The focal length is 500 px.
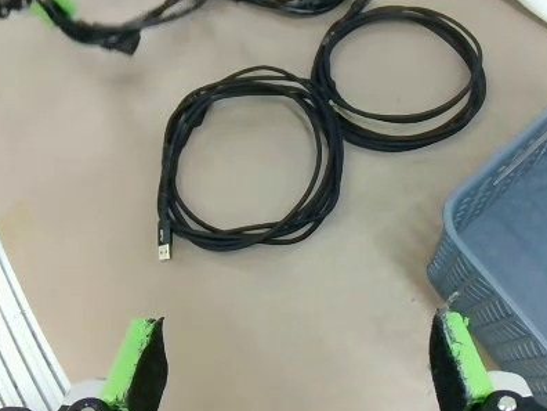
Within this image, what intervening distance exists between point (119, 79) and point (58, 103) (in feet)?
0.239

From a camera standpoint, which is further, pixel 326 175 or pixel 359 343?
pixel 326 175

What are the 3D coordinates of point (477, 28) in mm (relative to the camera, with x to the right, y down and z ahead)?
(214, -186, 473)

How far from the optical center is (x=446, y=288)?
0.359 metres

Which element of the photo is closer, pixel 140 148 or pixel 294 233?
pixel 294 233

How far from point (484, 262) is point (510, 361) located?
9.2 centimetres

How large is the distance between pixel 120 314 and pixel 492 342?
30.1cm

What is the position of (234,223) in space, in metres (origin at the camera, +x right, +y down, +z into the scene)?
(-0.034, 0.016, 0.428)

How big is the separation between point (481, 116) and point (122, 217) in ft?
1.138

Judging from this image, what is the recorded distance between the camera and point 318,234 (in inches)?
16.37

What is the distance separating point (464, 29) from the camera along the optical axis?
449 mm

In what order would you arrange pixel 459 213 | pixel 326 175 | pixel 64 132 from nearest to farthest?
pixel 459 213, pixel 326 175, pixel 64 132

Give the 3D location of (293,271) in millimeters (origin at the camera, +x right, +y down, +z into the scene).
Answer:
(16, 55, 408)

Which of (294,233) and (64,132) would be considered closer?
(294,233)

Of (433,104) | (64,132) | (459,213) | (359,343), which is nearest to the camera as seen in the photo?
(459,213)

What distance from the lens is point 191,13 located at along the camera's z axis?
518 mm

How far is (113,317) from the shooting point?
41.0 cm

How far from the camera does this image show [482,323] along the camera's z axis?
324 mm

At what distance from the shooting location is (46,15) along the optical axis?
0.381 m

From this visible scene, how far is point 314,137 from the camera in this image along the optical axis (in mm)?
448

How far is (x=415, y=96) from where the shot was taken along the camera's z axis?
452 mm

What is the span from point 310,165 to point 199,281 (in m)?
0.139

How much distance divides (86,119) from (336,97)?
0.832 ft
